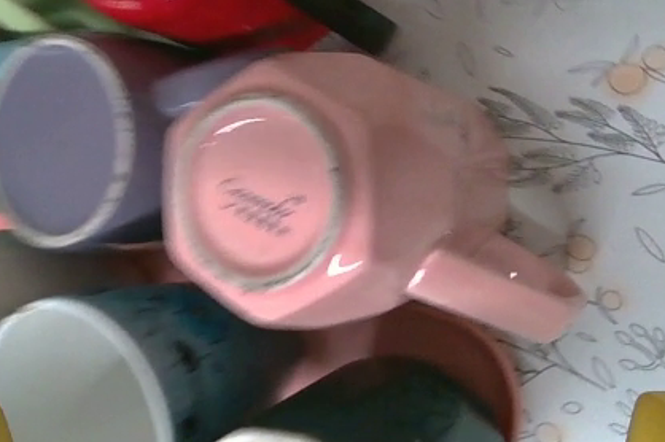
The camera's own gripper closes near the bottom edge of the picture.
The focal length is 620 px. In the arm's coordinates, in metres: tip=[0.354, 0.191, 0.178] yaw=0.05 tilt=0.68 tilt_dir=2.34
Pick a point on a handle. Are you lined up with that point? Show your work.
Handle: pixel (503, 286)
Going straight down, the gripper lands at: (511, 304)
Error right in the image: about 0.011 m
Error up in the image: about 0.013 m
Image right, in the arm's axes = (cos(yaw), sin(yaw)) = (cos(0.05), sin(0.05)) = (0.999, 0.050)
Image up, in the arm's axes = (-sin(yaw), cos(yaw)) = (-0.050, 0.999)
Move = error right * image right + error up * image up = 0.011 * (0.999, 0.050) + 0.013 * (-0.050, 0.999) = (0.010, 0.014) m
Goal = tip + move = (0.354, 0.191) + (0.010, 0.014) = (0.364, 0.205) m
Distance to move = sqrt(0.010^2 + 0.014^2) = 0.017 m
Lined up (within 0.02 m)? 0.017 < 0.02, so yes
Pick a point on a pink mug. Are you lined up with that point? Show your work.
Pink mug: pixel (336, 189)
Going straight down, the gripper lands at: (511, 304)
Error right in the image: about -0.016 m
Error up in the image: about 0.039 m
Image right, in the arm's axes = (cos(yaw), sin(yaw)) = (cos(0.05), sin(0.05)) = (0.999, 0.050)
Image up, in the arm's axes = (-sin(yaw), cos(yaw)) = (-0.050, 0.999)
Move = error right * image right + error up * image up = -0.016 * (0.999, 0.050) + 0.039 * (-0.050, 0.999) = (-0.018, 0.038) m
Goal = tip + move = (0.354, 0.191) + (-0.018, 0.038) = (0.336, 0.229) m
Distance to move = sqrt((-0.018)^2 + 0.038^2) = 0.042 m
Lined up (within 0.02 m)? 0.042 >= 0.02, so no
